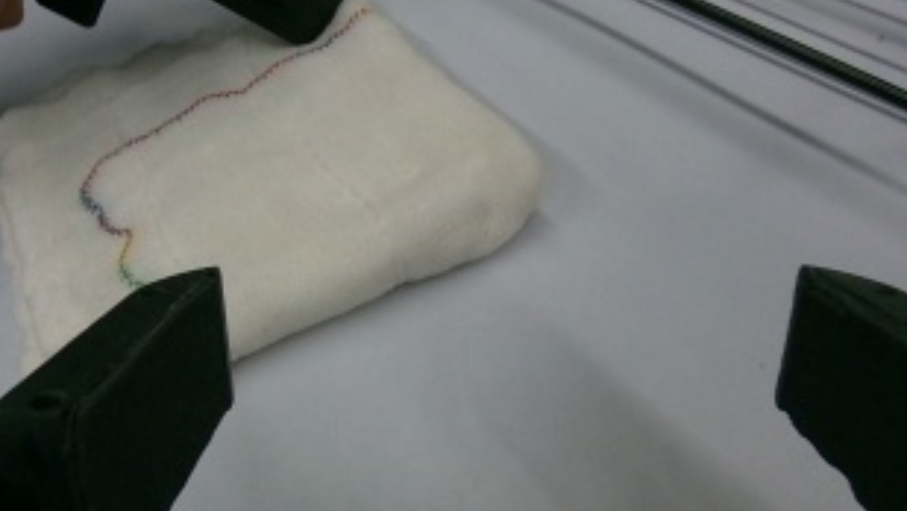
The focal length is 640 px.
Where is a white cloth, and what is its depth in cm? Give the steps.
Pixel: (306, 168)
Edge pixels: (10, 259), (493, 113)
Span in the image = sqrt((493 - 10)**2 + (259 - 113)**2) = 505 px
True span ~ 14.9 cm
Distance = focal length * true span / span in the image = 640 * 14.9 / 505 = 18.9 cm
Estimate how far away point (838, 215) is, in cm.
16.4
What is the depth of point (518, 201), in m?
0.171
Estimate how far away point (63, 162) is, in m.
0.208
